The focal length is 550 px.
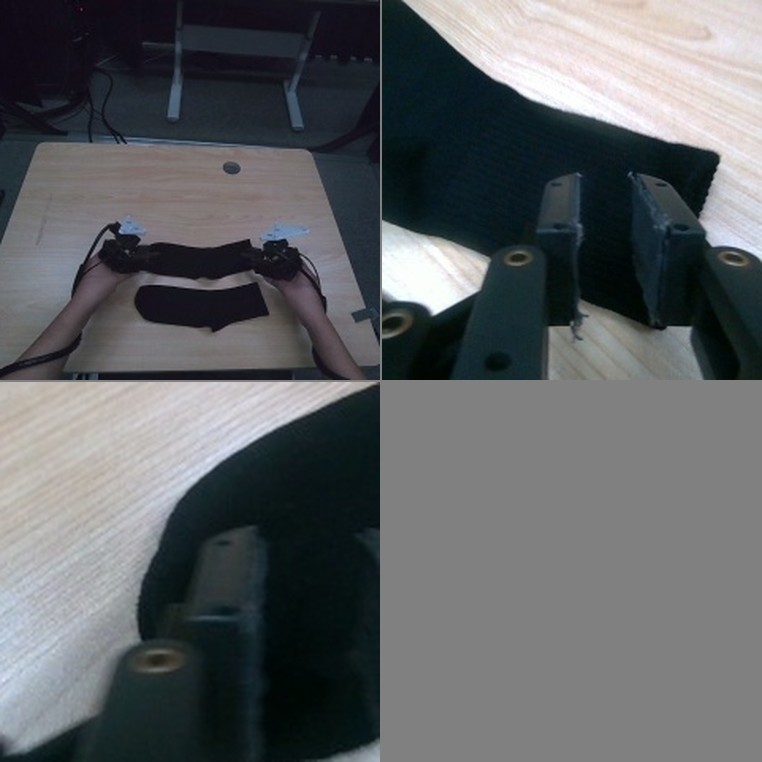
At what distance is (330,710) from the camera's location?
10.4cm

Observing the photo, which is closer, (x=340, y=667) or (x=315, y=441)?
(x=340, y=667)

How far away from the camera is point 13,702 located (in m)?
0.124

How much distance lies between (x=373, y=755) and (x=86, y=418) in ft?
0.372

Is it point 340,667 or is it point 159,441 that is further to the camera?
point 159,441

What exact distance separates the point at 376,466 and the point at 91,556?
0.254ft

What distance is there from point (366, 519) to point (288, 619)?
0.119 ft

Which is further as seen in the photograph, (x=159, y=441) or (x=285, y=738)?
(x=159, y=441)

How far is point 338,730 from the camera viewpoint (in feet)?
0.337

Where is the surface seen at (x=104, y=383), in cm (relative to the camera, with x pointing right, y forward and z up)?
(-2.4, 16.0, 5.4)

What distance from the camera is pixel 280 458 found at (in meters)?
0.140

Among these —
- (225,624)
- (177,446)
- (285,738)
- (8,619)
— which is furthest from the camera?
(177,446)

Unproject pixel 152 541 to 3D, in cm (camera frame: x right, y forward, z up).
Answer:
(-0.9, 13.9, 0.8)

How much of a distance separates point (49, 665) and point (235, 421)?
0.083 metres

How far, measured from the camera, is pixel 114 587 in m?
0.135

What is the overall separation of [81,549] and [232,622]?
71 millimetres

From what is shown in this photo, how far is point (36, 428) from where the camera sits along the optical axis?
0.502ft

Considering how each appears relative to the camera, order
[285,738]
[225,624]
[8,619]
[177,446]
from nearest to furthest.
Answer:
1. [225,624]
2. [285,738]
3. [8,619]
4. [177,446]

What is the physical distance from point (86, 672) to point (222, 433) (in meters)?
0.075

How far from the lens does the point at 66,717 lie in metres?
0.123

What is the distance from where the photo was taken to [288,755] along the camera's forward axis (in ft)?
0.349

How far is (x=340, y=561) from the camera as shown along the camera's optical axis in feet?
0.406

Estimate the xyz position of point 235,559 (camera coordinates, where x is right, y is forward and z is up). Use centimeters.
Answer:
(0.8, 9.3, 0.2)
